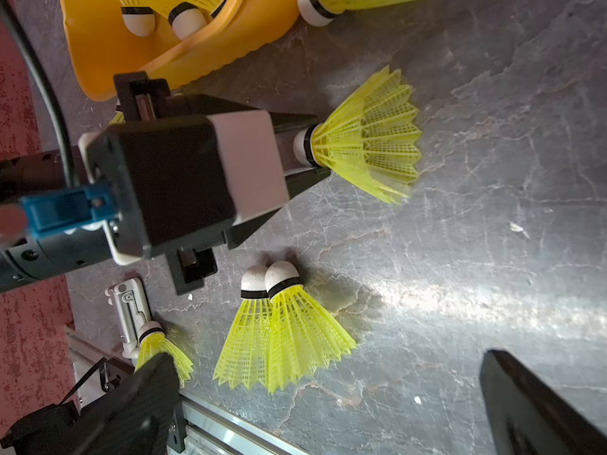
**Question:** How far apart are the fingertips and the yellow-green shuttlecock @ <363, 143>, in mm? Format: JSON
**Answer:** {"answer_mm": 113}

